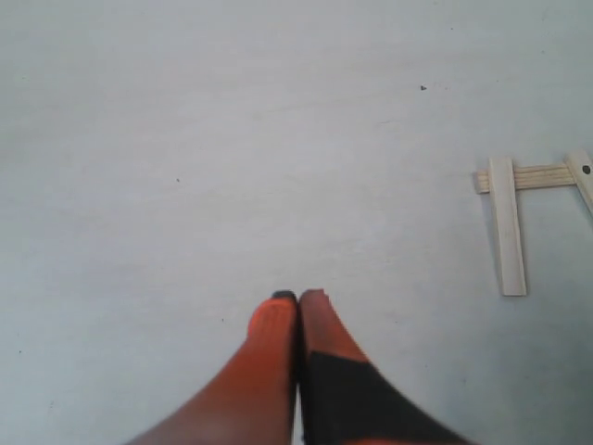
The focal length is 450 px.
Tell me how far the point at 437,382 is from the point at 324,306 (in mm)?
263

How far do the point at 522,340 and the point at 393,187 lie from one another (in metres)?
0.149

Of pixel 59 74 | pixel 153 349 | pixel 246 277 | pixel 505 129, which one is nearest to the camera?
pixel 153 349

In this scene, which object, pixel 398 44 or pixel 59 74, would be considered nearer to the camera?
pixel 59 74

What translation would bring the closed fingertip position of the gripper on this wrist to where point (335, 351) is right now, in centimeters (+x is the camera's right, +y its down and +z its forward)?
(0.6, -0.4, -3.4)

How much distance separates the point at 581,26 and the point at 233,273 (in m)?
0.417

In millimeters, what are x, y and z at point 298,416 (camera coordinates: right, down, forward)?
(2, 142, 303)

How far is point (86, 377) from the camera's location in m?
0.299

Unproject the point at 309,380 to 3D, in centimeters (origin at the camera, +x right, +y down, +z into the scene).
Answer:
(0.3, 3.4, 8.7)

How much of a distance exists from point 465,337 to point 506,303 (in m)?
0.044

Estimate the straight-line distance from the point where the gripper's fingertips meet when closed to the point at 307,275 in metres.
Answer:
0.221

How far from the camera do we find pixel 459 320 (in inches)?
13.55

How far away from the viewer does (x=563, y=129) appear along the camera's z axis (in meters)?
0.413

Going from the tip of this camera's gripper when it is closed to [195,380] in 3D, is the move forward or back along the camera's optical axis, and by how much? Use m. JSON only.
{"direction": "forward", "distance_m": 0.188}

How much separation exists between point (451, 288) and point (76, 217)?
0.930 ft

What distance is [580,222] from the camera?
38.2 centimetres

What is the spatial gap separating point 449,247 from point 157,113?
10.03 inches

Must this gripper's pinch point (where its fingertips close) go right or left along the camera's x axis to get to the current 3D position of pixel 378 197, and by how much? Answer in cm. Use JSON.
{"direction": "right", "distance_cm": 6.6}

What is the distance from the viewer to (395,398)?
7.2 cm

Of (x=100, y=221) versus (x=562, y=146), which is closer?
(x=100, y=221)

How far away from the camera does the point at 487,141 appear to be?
398mm

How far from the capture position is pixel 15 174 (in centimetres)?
33.4

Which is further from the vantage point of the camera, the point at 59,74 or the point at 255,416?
the point at 59,74

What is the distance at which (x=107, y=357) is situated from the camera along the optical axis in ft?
1.000

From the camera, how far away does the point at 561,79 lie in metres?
0.431

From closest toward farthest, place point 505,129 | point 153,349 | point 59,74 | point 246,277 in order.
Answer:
point 153,349 < point 246,277 < point 59,74 < point 505,129

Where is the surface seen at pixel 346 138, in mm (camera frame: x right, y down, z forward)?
(43, -53, 381)
